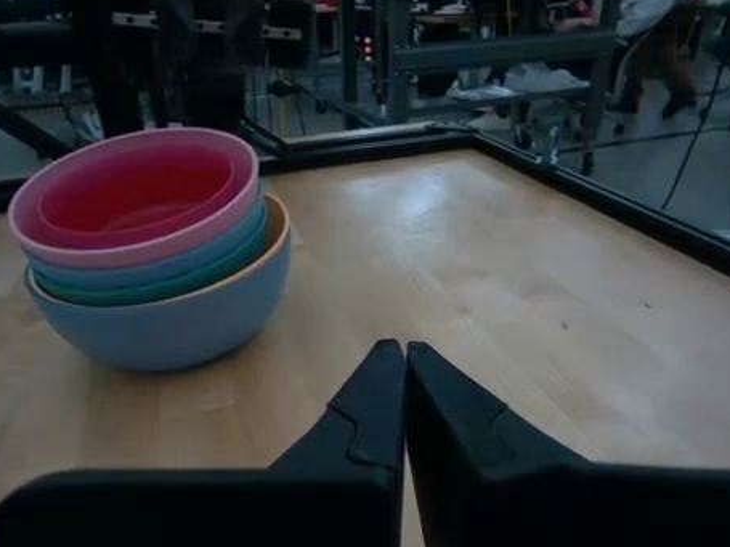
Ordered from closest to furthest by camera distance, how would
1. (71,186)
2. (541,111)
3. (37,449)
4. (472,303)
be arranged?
(37,449), (71,186), (472,303), (541,111)

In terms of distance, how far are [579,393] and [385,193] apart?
0.37 meters

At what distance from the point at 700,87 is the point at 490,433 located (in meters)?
4.73

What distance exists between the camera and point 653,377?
1.074ft

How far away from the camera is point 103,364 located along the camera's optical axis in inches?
13.81

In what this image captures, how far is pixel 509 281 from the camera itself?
44.0 cm

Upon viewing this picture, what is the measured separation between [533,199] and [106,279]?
1.523 ft

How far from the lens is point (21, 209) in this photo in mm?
300

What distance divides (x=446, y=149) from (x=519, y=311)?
16.88 inches

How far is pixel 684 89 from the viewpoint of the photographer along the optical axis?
383.5 centimetres

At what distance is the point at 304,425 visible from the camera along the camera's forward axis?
296mm

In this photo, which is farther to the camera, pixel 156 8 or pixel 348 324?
pixel 156 8

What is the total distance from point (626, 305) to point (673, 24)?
4127 millimetres

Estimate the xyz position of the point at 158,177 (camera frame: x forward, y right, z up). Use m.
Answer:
(0.373, -0.150, 0.069)

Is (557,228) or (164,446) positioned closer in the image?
(164,446)

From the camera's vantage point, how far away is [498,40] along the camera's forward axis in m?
2.51

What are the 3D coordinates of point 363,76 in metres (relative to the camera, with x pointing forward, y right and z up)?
(3.142, -0.014, 1.176)

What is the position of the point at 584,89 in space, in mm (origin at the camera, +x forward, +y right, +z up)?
(2893, 1186, 999)

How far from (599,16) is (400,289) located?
2952mm

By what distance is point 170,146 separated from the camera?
369 millimetres

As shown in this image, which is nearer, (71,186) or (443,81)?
(71,186)

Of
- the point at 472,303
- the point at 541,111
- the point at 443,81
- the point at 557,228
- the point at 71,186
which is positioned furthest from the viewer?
the point at 541,111

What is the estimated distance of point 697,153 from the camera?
128.39 inches
